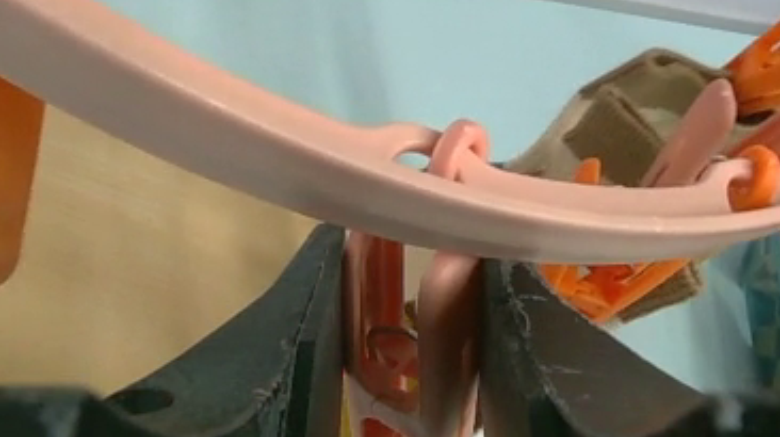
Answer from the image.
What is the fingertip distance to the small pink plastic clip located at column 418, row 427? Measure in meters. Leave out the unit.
0.034
